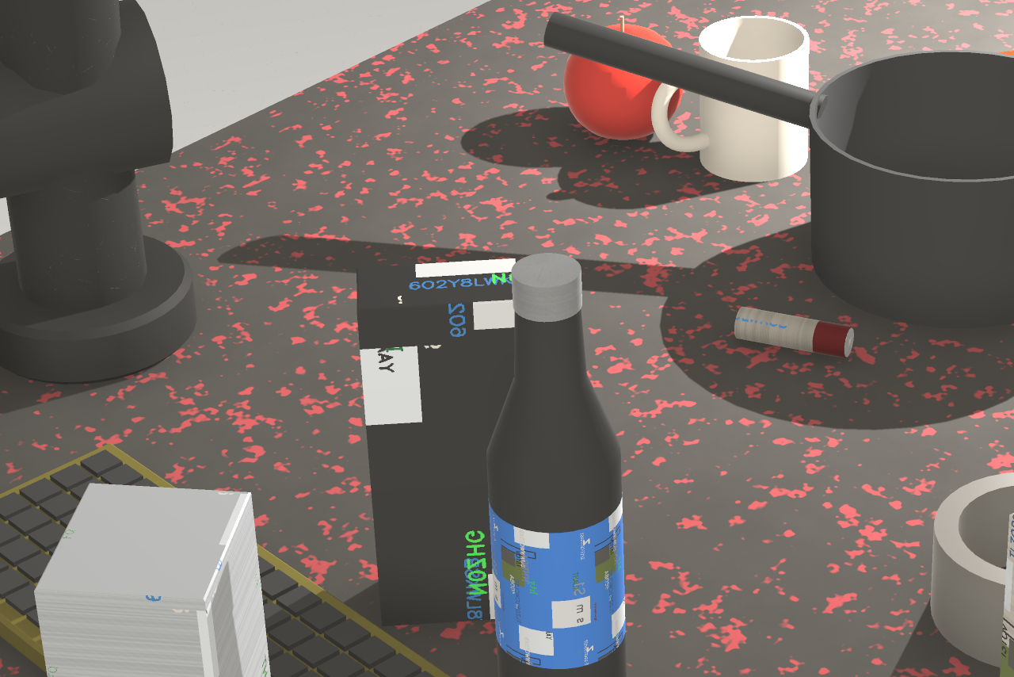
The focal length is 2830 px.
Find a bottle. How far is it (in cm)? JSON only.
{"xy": [555, 493], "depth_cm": 123.3}
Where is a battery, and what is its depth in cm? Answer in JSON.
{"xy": [794, 332], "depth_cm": 157.8}
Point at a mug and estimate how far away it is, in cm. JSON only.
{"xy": [736, 128], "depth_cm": 174.8}
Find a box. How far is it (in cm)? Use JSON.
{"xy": [434, 430], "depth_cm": 132.5}
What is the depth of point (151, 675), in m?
1.094
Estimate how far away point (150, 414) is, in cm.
155.9
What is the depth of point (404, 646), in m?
1.345
